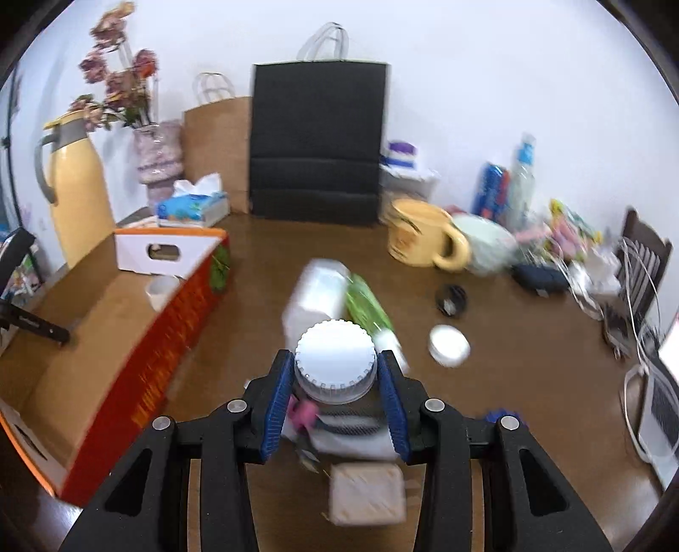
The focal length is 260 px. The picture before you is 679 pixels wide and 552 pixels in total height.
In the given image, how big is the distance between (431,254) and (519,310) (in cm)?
15.9

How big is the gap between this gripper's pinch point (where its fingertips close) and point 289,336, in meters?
0.087

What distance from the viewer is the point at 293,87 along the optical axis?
1.165ft

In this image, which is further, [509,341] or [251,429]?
[509,341]

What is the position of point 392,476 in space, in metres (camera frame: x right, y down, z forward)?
(0.034, 0.112, 0.124)

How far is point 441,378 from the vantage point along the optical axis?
0.221m

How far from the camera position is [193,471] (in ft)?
0.442

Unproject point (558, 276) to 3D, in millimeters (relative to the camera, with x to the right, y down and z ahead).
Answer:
(406, -22, 346)

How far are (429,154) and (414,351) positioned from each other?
0.449 metres

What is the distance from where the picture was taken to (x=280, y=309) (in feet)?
0.946

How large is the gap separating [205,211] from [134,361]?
0.375 meters

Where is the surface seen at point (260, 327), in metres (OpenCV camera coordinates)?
(-0.078, 0.041, 0.263)

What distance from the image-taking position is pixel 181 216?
1.419 feet

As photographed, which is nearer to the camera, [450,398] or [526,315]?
[450,398]

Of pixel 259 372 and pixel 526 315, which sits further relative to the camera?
pixel 526 315

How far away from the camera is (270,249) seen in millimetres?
396

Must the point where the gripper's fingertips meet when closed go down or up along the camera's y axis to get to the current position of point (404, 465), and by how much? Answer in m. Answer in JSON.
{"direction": "down", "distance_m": 0.093}

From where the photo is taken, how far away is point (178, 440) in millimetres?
60

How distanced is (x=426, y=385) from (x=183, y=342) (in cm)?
22.7

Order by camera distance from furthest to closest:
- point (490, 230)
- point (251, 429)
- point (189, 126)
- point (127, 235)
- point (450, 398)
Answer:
point (189, 126), point (490, 230), point (127, 235), point (450, 398), point (251, 429)

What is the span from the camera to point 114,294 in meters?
0.280

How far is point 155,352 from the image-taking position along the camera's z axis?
0.539 feet

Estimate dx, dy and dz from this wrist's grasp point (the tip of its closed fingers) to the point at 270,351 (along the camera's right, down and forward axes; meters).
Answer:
(-0.063, 0.023, 0.109)

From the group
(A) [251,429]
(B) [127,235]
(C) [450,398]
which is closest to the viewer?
(A) [251,429]

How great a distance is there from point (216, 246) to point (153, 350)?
0.135 m

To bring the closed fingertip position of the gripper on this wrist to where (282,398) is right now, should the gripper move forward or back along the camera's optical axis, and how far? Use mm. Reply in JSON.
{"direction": "back", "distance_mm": 39}

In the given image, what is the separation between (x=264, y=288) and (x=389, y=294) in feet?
0.512
